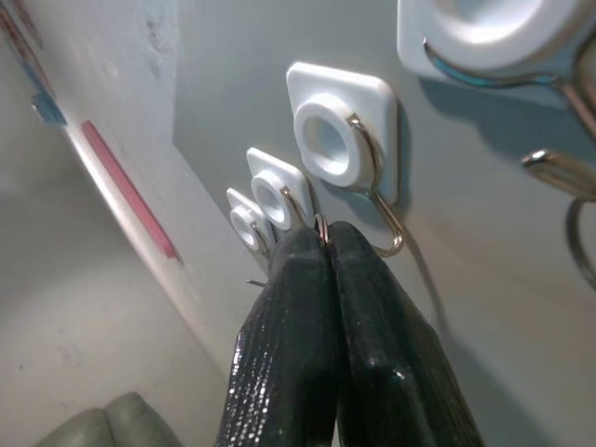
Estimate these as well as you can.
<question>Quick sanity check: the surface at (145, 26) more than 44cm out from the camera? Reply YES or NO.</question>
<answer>NO.</answer>
